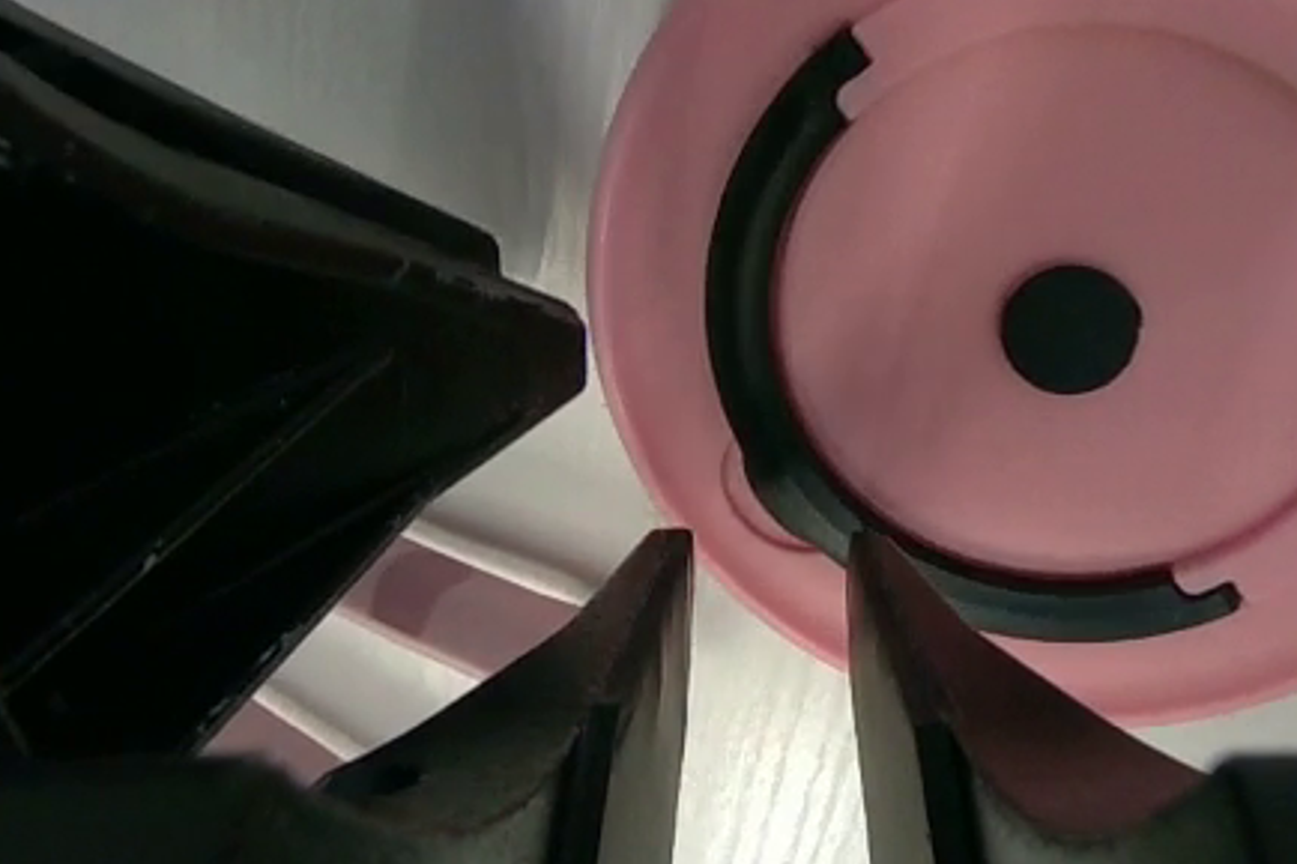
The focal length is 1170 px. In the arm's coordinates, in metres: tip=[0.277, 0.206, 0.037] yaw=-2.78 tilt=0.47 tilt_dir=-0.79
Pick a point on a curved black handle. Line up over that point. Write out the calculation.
Curved black handle: pixel (1143, 602)
Where the gripper would land: (790, 495)
Gap right in the image: about 0.049 m
Gap up in the image: about -0.012 m
Image right, in the arm's axes = (cos(yaw), sin(yaw)) = (cos(-2.78), sin(-2.78)) = (-0.935, -0.354)
Image up, in the arm's axes = (-sin(yaw), cos(yaw)) = (0.354, -0.935)
Move = gap right * image right + gap up * image up = 0.049 * (-0.935, -0.354) + (-0.012) * (0.354, -0.935) = (-0.050, -0.006) m
Goal = tip + move = (0.277, 0.206) + (-0.050, -0.006) = (0.227, 0.200) m
Distance to move = sqrt((-0.050)^2 + (-0.006)^2) = 0.050 m
Already lined up (within 0.02 m)? 0.050 >= 0.02, so no
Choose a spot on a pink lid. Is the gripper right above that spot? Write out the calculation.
Pink lid: pixel (1208, 243)
Where the gripper would land: (790, 495)
Gap right in the image: about 0.051 m
Gap up in the image: about 0.038 m
Image right, in the arm's axes = (cos(yaw), sin(yaw)) = (cos(-2.78), sin(-2.78)) = (-0.935, -0.354)
Image up, in the arm's axes = (-sin(yaw), cos(yaw)) = (0.354, -0.935)
Move = gap right * image right + gap up * image up = 0.051 * (-0.935, -0.354) + 0.038 * (0.354, -0.935) = (-0.034, -0.054) m
Goal = tip + move = (0.277, 0.206) + (-0.034, -0.054) = (0.243, 0.152) m
Distance to move = sqrt((-0.034)^2 + (-0.054)^2) = 0.064 m
Lined up (within 0.02 m)? 0.064 >= 0.02, so no
